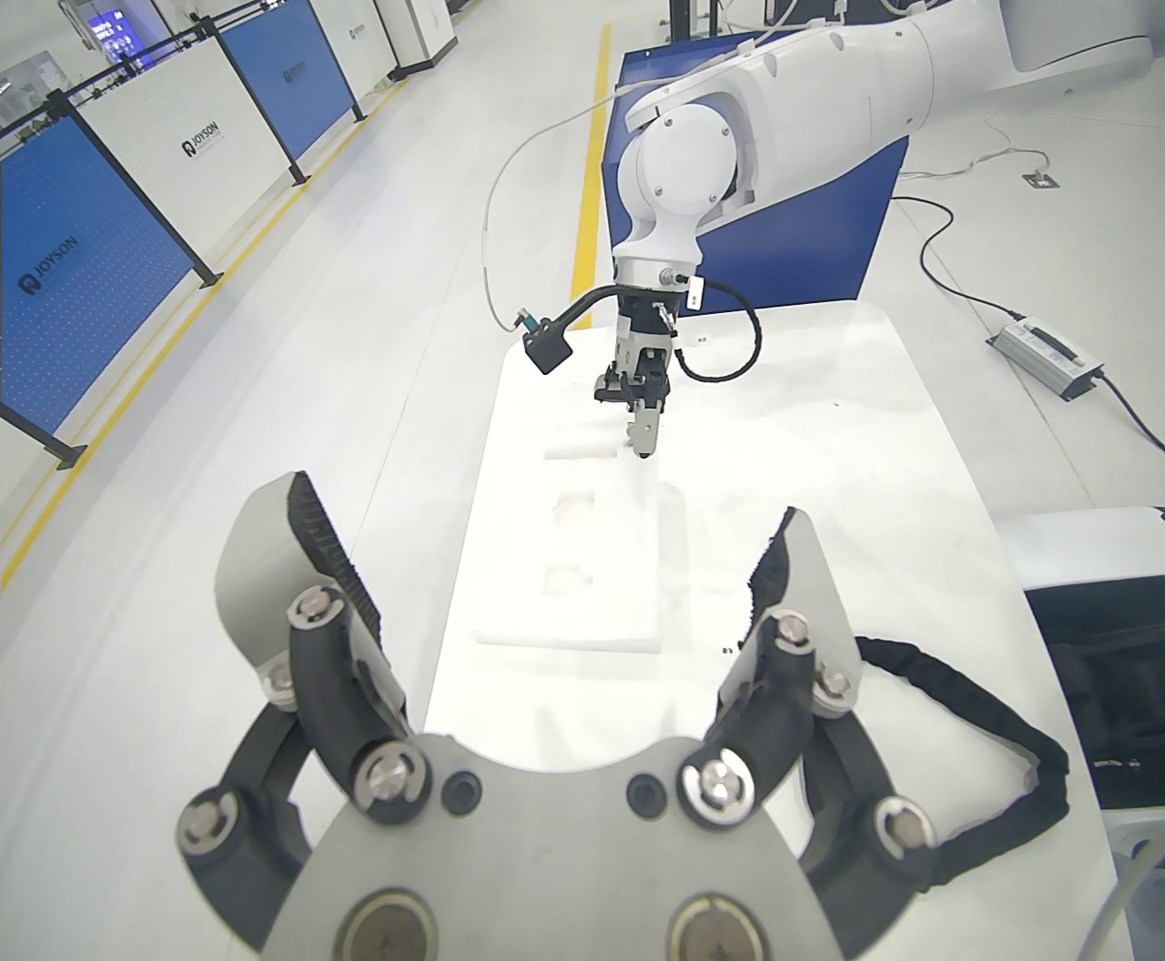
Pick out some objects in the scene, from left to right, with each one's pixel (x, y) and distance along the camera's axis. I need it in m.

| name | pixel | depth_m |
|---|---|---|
| white partition panel | [189, 132] | 2.537 |
| blue partition panel | [283, 54] | 3.194 |
| white partition panel | [354, 29] | 3.971 |
| white foam tray | [572, 561] | 0.483 |
| blue partition panel | [817, 245] | 0.650 |

